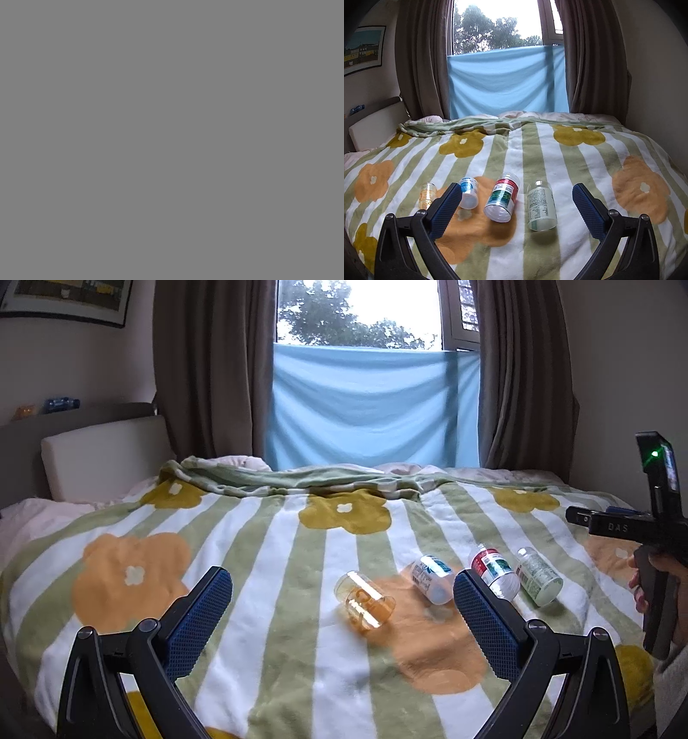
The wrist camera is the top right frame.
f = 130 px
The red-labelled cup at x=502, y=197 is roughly 2.3 inches across.
